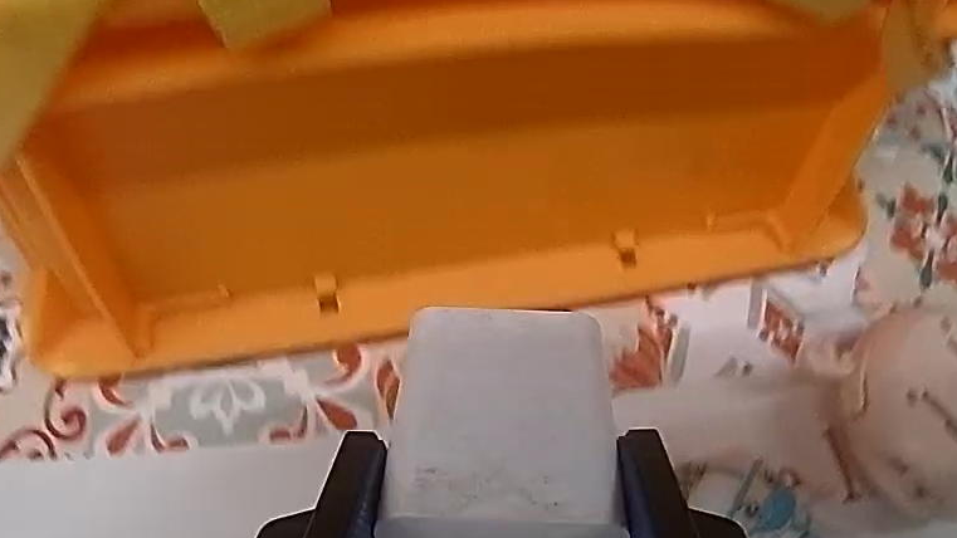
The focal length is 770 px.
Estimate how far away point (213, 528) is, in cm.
19.8
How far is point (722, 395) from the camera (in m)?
0.238
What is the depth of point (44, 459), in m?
0.202
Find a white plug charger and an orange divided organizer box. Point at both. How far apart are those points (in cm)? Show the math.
White plug charger: pixel (504, 439), depth ≈ 11.6 cm
Orange divided organizer box: pixel (302, 19), depth ≈ 12.7 cm
Gap in the image plane ≈ 7.8 cm
Depth gap = 12.7 - 11.6 = 1.1 cm
Total distance = √(gap in the image plane² + depth gap²) = √(7.8² + 1.1²) = 7.9 cm
